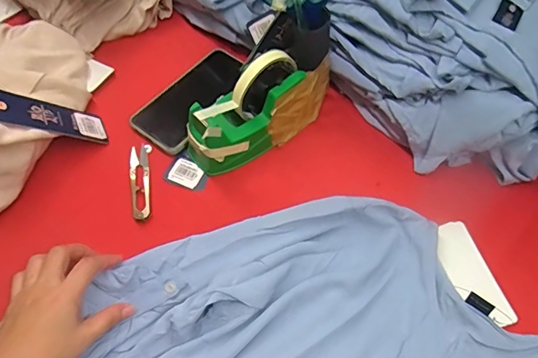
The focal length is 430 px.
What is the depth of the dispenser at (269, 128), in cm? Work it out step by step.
Endpoints: (190, 157), (328, 55)
True size ≈ 19.3 cm
Size in the image = √((328 − 190)² + (157 − 55)²) = 172 px
Depth = focal length × true size / size in the image = 430 × 19.3 / 172 = 48.2 cm
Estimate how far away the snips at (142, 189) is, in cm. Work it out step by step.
Endpoints: (142, 144), (141, 221)
True size ≈ 8.8 cm
Size in the image = √((142 − 141)² + (221 − 144)²) = 77 px
Depth = focal length × true size / size in the image = 430 × 8.8 / 77 = 49.1 cm
